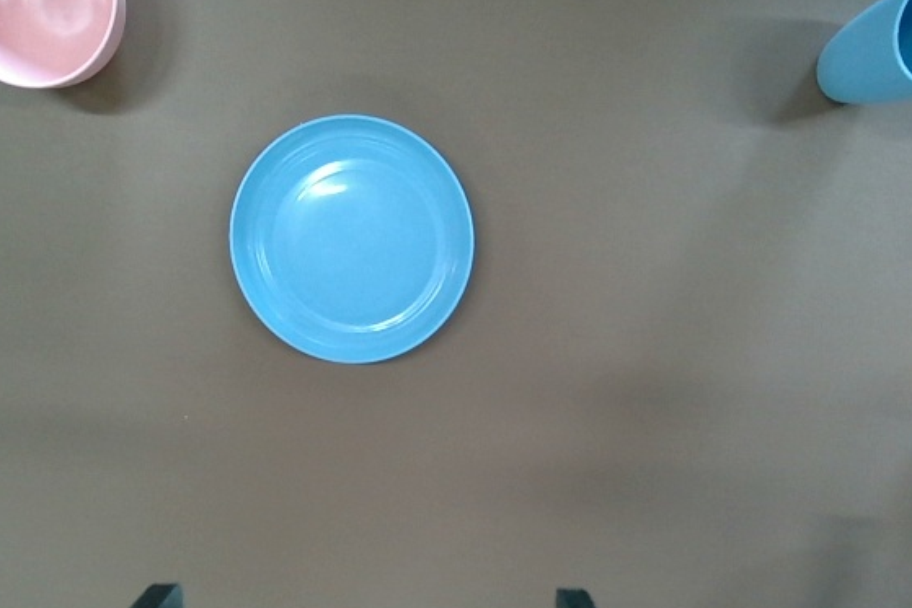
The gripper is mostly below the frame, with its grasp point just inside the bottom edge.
The off-center distance of the blue plate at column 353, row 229 from the gripper centerline is 38 mm left.
Only counting the approach direction, the blue plate is forward of the fingertip plane by 381 mm.
Seen from the wrist camera, the blue plate sits off the gripper axis vertically, at 138 mm up.
